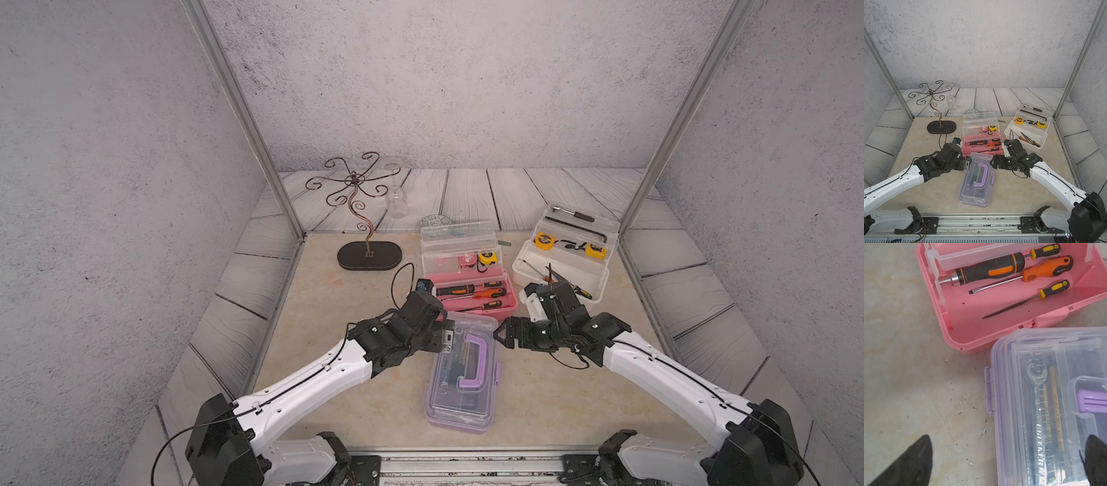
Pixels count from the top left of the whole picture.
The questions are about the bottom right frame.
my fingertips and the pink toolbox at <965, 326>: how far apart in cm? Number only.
20.3
